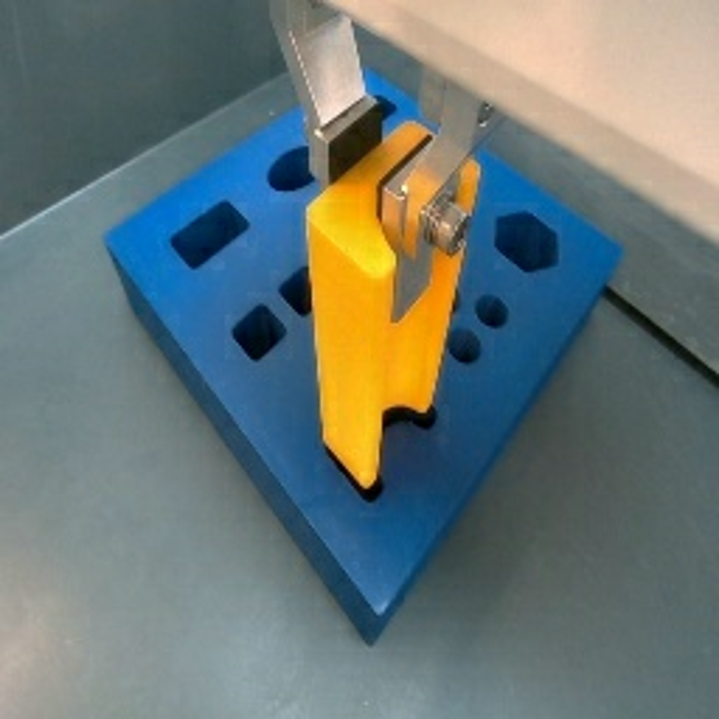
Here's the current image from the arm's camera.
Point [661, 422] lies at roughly 0.273 meters from the camera.
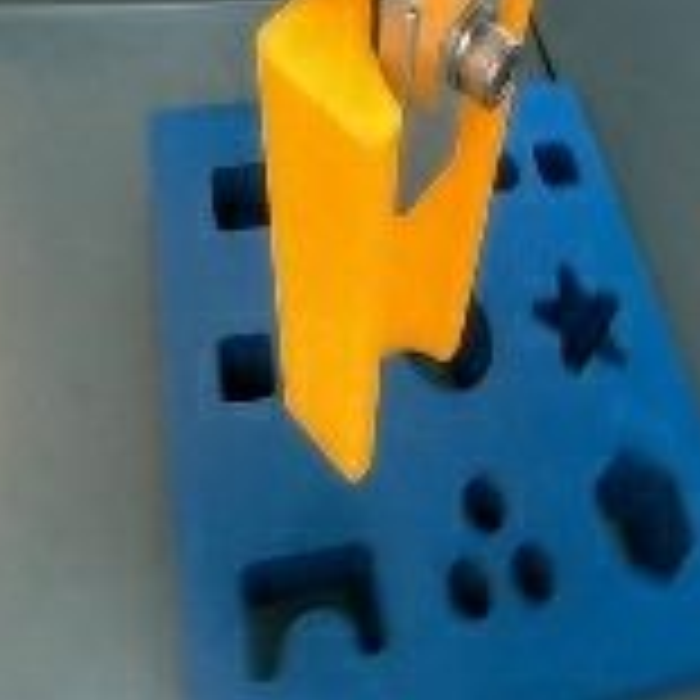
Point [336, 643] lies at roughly 0.257 meters from the camera.
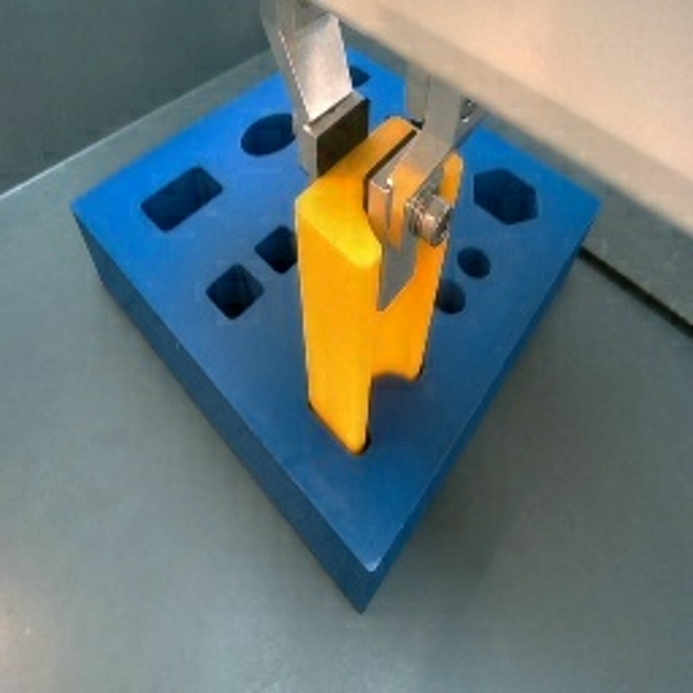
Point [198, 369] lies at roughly 0.194 meters from the camera.
